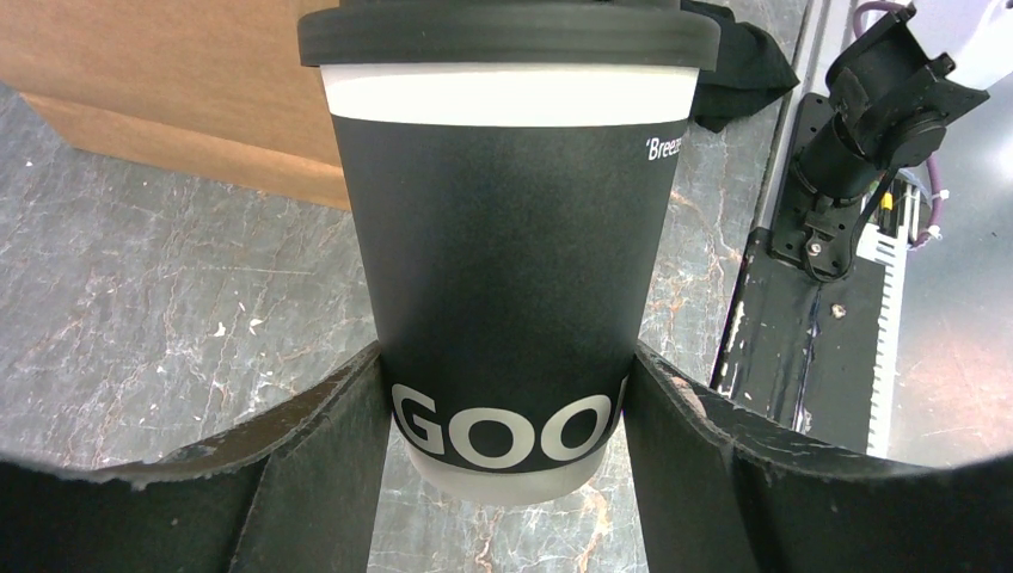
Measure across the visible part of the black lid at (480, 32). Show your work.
Physical size ≈ 7.3 cm
Edge pixels: (299, 31), (718, 34)
Size in the image = √((718 − 299)² + (34 − 31)²) = 419 px
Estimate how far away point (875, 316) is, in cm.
41.8
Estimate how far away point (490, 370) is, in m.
0.108
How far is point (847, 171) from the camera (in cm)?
41.8
